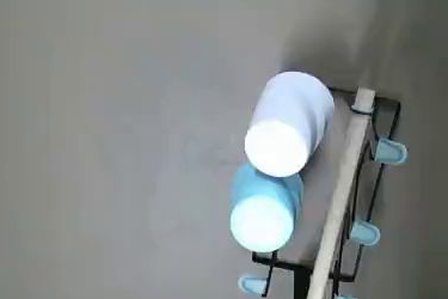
If pixel rows were numbered from the bottom of the photo upward, which of the light blue cup at (265, 201) or the white cup at (294, 107) would sit on a lower-numbered row?
[A] the light blue cup
[B] the white cup
Answer:
[A]
If each object's y is its pixel distance from the top edge of the image, which is nearer zero, the light blue cup at (265, 201) or the white cup at (294, 107)?
[A] the white cup
[B] the light blue cup
Answer:
[A]
